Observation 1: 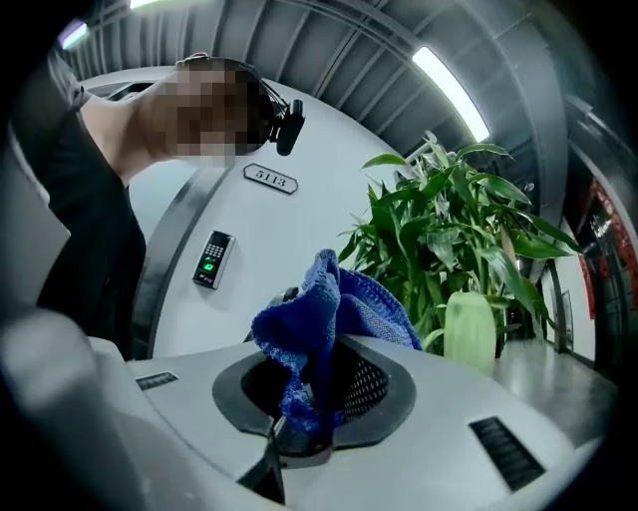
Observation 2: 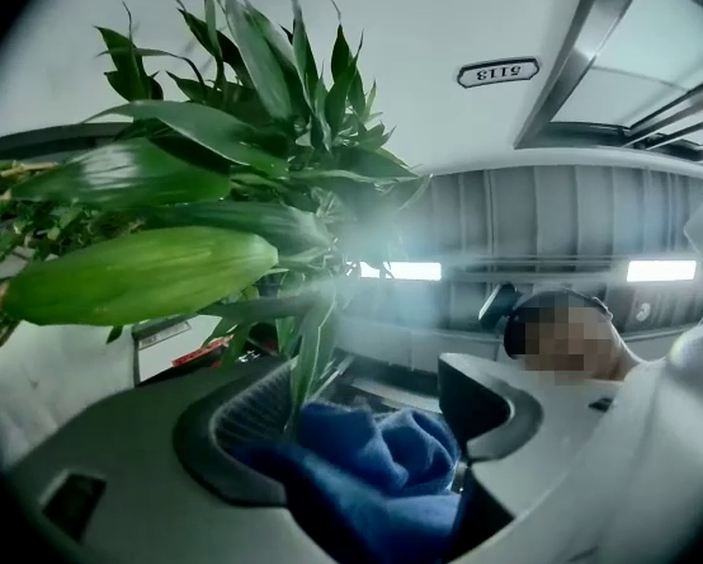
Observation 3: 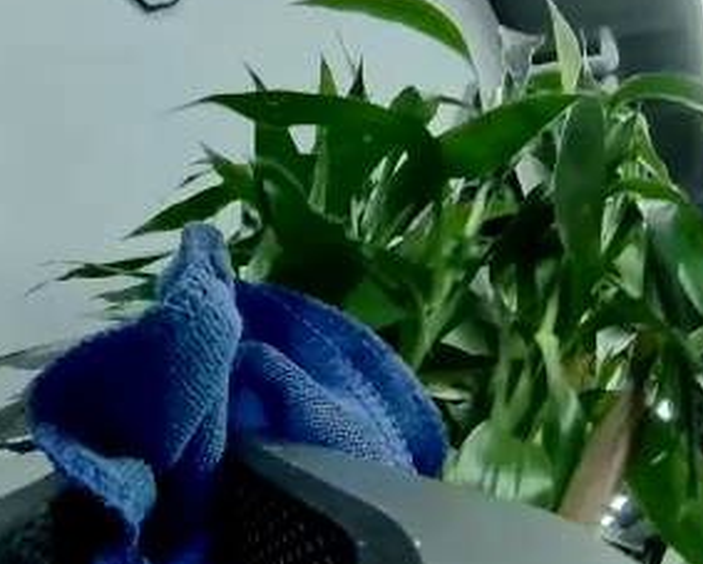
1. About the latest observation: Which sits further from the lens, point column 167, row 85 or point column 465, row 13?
Point column 465, row 13
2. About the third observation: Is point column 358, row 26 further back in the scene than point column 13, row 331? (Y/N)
Y
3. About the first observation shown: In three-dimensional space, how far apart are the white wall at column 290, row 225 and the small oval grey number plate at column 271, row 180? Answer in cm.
~24.4 cm
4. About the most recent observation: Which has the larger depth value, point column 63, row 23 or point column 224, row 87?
Point column 224, row 87
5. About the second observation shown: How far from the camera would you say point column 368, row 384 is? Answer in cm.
~267.3 cm
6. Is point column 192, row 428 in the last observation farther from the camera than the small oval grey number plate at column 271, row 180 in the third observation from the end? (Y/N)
N
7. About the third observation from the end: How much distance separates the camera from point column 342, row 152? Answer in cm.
~97.0 cm
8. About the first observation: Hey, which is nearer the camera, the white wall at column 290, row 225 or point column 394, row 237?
Point column 394, row 237
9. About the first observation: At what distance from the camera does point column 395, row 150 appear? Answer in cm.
~160.4 cm
